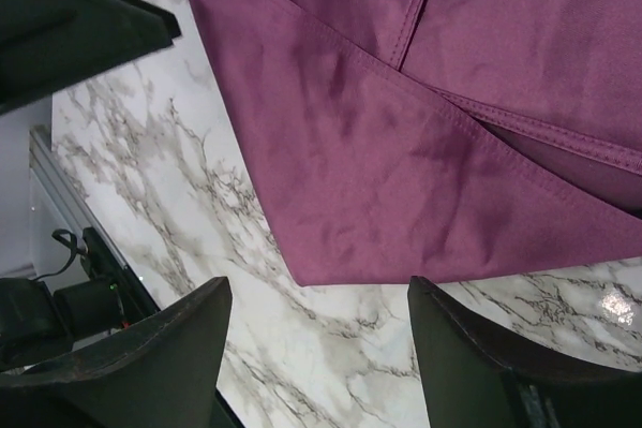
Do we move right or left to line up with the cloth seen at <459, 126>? Right, I think.
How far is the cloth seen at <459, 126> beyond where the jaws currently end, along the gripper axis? About 0.083 meters.
